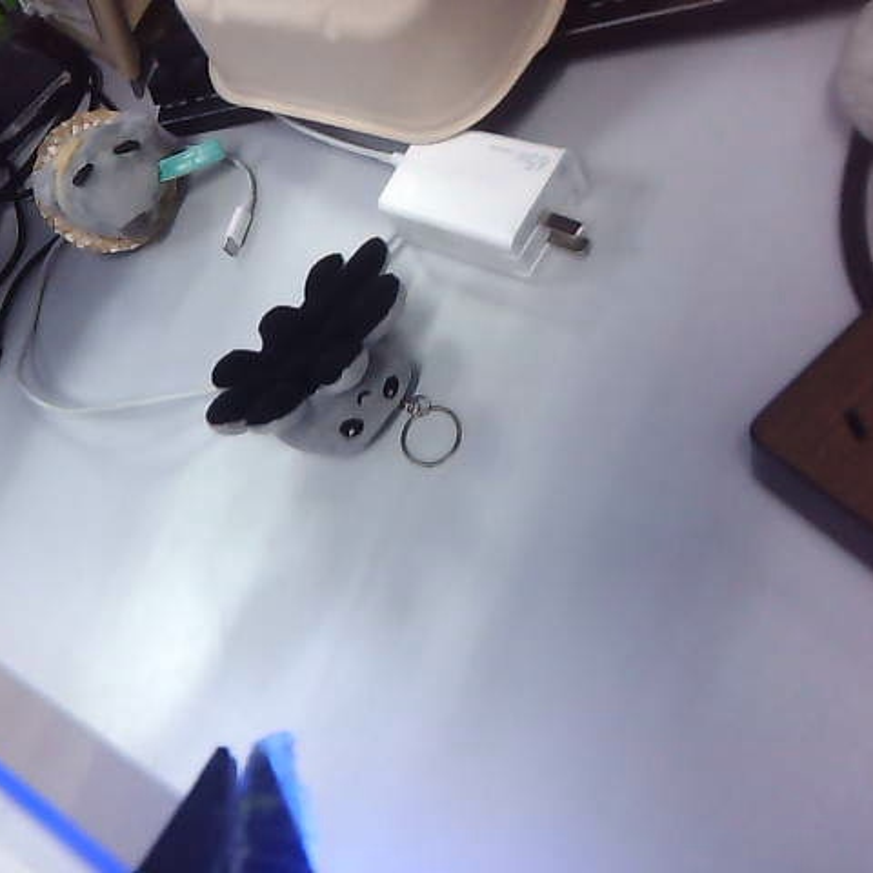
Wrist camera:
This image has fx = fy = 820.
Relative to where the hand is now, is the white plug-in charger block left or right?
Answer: The white plug-in charger block? right.
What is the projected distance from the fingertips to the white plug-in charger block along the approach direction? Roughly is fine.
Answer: It's 255 mm.
